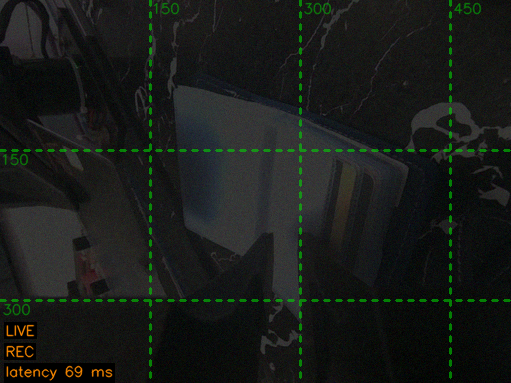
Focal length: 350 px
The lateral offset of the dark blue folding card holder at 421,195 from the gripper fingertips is 4.7 cm right.
